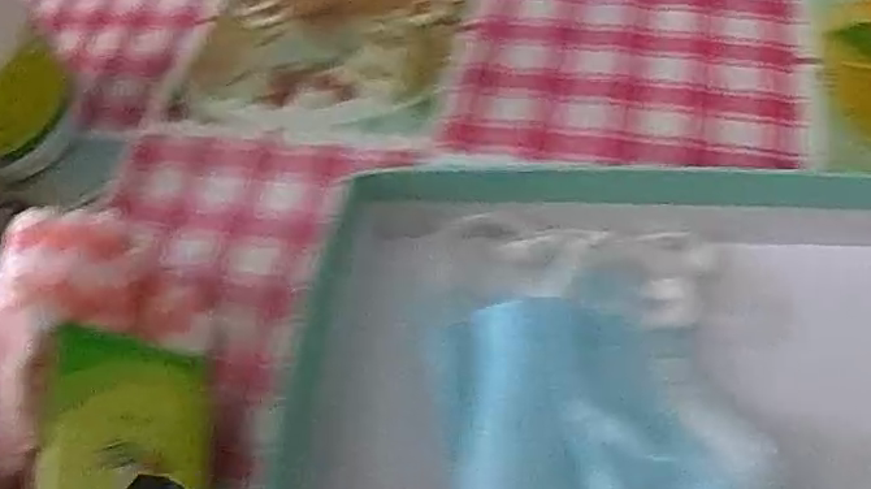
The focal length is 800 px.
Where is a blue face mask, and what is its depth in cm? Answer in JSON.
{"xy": [605, 484], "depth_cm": 17.5}
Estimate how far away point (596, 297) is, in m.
0.212
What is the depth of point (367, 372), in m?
0.216
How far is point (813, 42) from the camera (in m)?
0.276
